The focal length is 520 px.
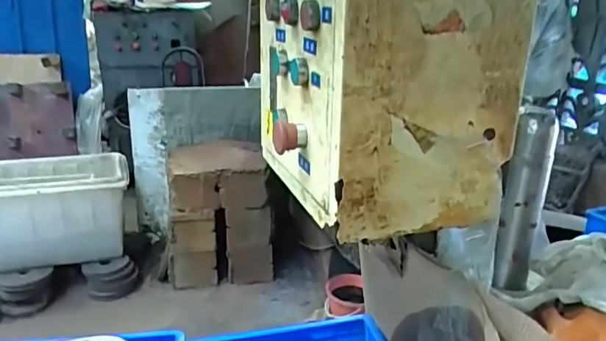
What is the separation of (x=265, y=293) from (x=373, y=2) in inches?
79.15

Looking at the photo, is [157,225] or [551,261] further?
[157,225]

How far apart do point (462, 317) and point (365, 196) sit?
0.229 m

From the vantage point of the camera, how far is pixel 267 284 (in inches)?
92.84

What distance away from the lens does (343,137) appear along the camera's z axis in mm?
492

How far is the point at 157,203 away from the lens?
254.9cm

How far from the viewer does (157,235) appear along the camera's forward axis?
2.547m

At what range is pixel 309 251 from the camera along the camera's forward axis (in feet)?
7.610

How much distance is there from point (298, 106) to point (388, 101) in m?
0.149

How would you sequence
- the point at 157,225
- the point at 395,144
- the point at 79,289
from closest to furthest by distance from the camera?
the point at 395,144 < the point at 79,289 < the point at 157,225

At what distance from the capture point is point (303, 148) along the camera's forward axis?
1.960ft

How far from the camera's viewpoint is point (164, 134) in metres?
2.423

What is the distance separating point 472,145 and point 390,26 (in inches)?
6.16

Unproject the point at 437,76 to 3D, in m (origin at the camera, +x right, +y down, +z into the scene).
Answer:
(0.135, -0.094, 0.517)

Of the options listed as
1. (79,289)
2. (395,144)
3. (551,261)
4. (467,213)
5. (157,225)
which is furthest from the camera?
(157,225)

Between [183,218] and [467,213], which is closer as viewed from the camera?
[467,213]

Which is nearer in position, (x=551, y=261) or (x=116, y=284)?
(x=551, y=261)

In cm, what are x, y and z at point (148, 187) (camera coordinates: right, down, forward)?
(-77.7, 8.7, 261.1)

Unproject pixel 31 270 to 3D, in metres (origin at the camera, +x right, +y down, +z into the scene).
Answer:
(-1.087, 0.401, 2.070)

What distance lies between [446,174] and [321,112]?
14.3 cm

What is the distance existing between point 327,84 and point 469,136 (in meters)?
0.157

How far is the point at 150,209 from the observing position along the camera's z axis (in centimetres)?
255.0

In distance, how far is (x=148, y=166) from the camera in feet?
8.525
